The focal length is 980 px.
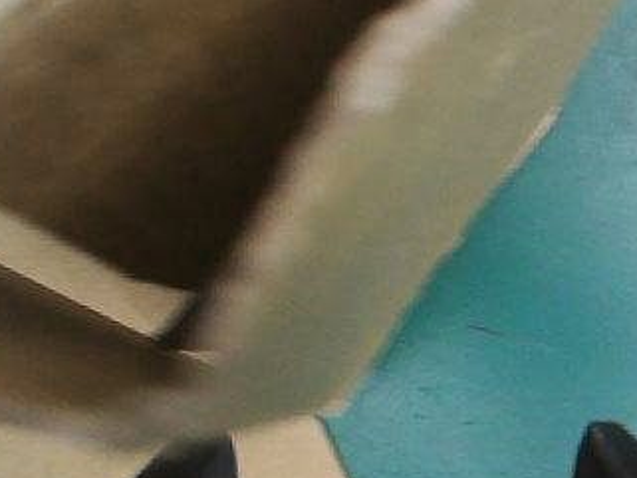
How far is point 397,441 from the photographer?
265 millimetres

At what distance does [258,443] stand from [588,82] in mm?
132

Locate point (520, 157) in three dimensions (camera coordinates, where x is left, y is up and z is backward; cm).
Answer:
(-5.3, 2.2, -25.5)

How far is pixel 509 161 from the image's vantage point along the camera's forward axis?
25.7 cm

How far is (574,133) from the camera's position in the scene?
25.1 centimetres

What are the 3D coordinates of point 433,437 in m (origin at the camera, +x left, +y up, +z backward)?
(-0.031, -0.053, -0.263)

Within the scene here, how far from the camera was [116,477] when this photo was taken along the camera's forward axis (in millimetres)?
277

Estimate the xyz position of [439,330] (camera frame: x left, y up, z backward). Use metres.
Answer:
(-0.033, -0.025, -0.261)

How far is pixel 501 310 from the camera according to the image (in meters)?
0.257

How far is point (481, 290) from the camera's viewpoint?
0.258 meters

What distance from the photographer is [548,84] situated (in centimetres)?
25.3

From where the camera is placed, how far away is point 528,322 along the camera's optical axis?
0.255 metres

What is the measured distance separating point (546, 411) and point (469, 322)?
31 millimetres

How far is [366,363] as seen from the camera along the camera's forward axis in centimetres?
26.9

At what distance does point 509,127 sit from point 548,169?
0.050 feet
